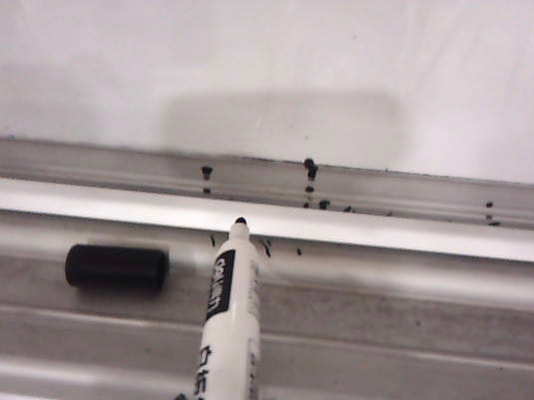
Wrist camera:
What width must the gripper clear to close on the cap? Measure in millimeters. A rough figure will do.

14 mm

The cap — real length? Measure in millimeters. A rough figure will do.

35 mm

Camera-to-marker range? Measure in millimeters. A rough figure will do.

109 mm

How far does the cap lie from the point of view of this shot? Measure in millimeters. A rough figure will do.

159 mm

